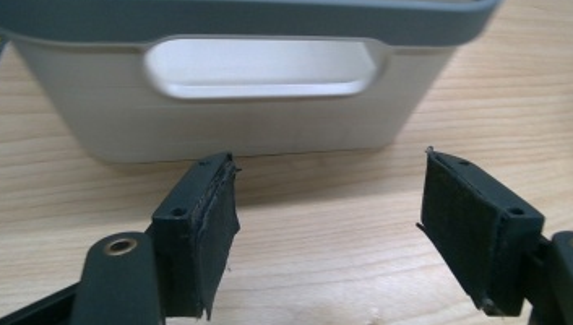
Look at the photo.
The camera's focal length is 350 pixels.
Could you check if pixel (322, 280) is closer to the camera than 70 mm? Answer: no
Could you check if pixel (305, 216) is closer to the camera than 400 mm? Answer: yes
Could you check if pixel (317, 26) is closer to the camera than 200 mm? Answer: yes
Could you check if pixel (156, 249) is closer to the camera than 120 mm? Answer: yes
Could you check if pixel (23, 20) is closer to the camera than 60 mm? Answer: no
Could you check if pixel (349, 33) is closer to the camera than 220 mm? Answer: yes
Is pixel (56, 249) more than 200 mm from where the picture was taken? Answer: no
